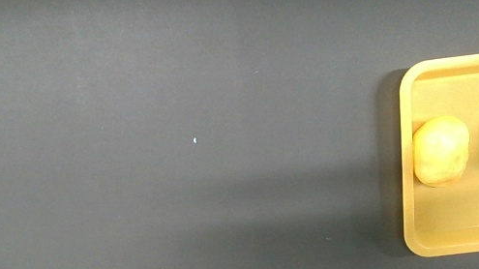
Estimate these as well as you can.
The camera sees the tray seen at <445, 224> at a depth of 0.53 m.
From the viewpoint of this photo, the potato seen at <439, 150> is 0.47 m away.
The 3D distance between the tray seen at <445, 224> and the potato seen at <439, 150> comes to 0.13 m.
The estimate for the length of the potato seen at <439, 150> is 0.09 m.
